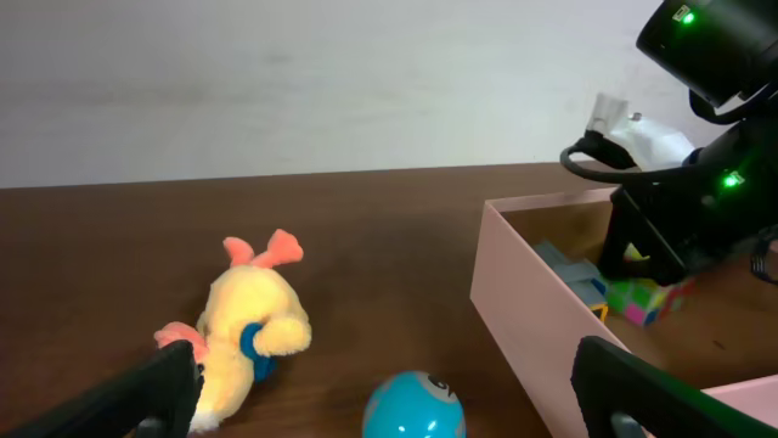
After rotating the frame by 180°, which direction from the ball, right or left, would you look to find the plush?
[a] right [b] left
[a]
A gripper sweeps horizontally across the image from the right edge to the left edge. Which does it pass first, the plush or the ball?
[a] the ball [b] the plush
[a]
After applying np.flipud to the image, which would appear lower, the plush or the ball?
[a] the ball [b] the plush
[b]
